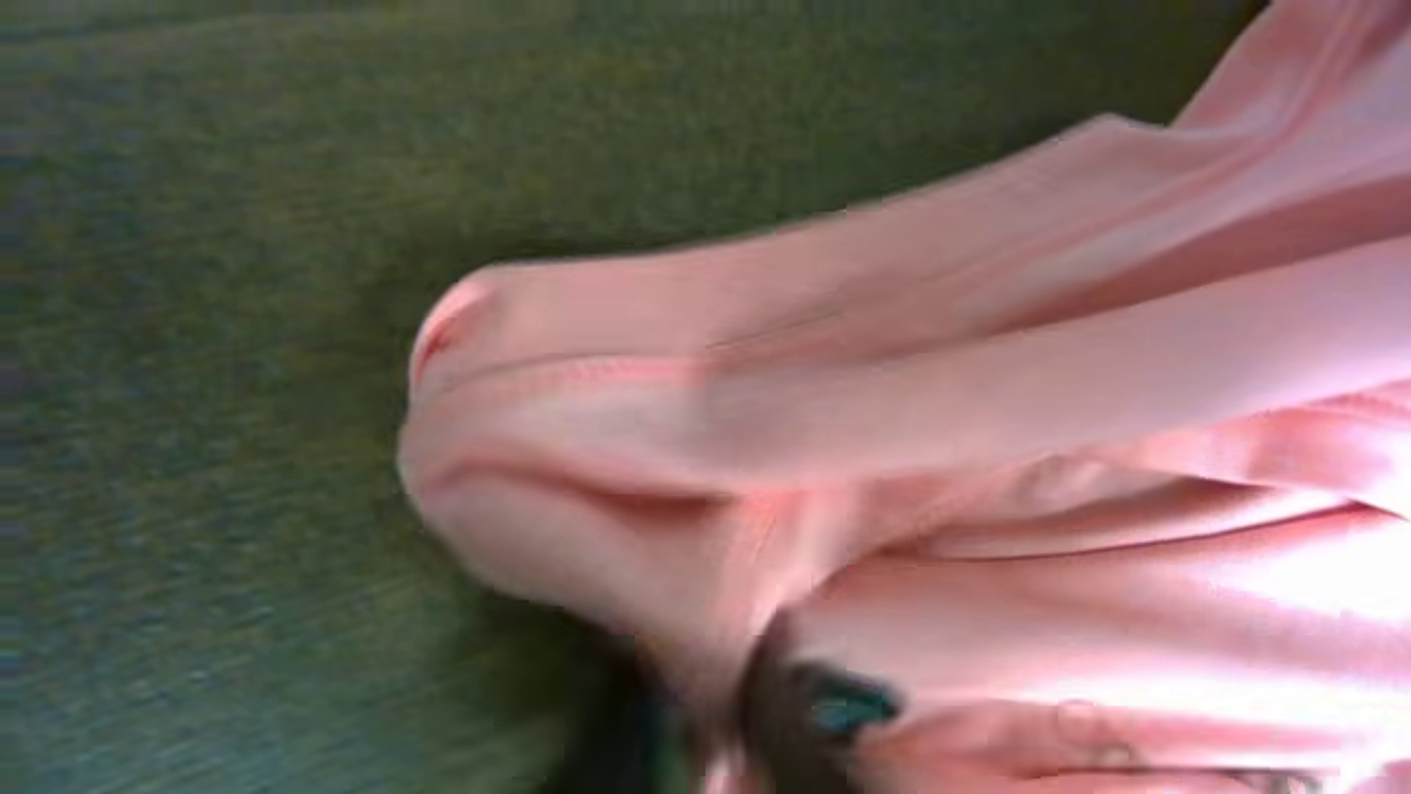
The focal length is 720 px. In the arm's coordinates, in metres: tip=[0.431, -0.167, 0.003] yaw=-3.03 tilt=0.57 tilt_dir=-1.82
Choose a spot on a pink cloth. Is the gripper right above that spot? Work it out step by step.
Pink cloth: at (993, 417)
Where the gripper would land: (691, 640)
Offset right in the image: about 0.049 m
Offset up in the image: about 0.033 m
Image right, in the arm's axes = (cos(yaw), sin(yaw)) = (cos(-3.03), sin(-3.03)) = (-0.994, -0.111)
Image up, in the arm's axes = (-sin(yaw), cos(yaw)) = (0.111, -0.994)
Move = offset right * image right + offset up * image up = 0.049 * (-0.994, -0.111) + 0.033 * (0.111, -0.994) = (-0.045, -0.038) m
New position = tip + move = (0.431, -0.167) + (-0.045, -0.038) = (0.386, -0.205) m
Length of the move = sqrt((-0.045)^2 + (-0.038)^2) = 0.059 m
Lined up (within 0.02 m)? 0.059 >= 0.02, so no
